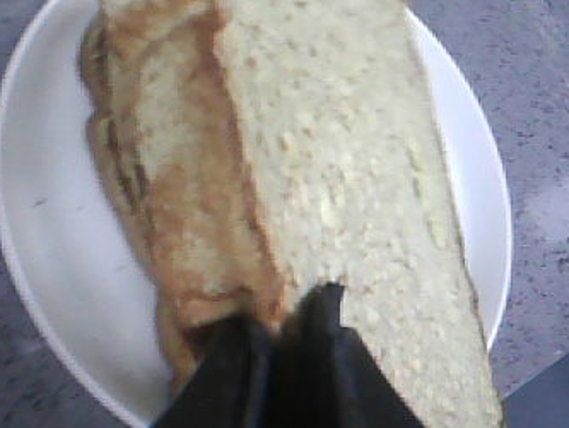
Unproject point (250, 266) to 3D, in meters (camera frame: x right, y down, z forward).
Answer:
(-0.005, 0.007, 0.119)

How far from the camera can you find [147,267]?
260 mm

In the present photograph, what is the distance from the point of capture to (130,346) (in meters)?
0.252

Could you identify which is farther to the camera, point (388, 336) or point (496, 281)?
point (496, 281)

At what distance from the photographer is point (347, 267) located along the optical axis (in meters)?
0.138

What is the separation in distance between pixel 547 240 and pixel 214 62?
257 millimetres

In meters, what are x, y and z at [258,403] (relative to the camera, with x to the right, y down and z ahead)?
(-0.003, 0.023, 0.102)

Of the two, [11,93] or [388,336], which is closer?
[388,336]

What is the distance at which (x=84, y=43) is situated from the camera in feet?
0.855

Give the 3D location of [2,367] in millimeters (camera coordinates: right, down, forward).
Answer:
(-80, 43, 242)

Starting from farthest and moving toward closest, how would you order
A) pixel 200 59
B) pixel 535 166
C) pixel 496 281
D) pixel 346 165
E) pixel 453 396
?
pixel 535 166 → pixel 496 281 → pixel 453 396 → pixel 346 165 → pixel 200 59

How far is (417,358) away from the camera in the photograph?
155 mm

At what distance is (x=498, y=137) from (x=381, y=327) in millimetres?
220

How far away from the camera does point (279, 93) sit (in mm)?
130

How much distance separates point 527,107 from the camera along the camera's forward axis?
14.10 inches

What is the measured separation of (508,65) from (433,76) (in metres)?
0.058

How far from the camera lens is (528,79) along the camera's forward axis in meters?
0.362

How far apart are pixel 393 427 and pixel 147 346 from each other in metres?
0.171

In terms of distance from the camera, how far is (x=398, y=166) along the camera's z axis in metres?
0.161

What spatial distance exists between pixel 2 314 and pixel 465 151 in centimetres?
17.6

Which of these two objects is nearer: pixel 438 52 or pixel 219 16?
pixel 219 16

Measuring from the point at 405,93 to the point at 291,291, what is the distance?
0.064 meters

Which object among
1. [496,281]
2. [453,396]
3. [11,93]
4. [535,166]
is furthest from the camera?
[535,166]
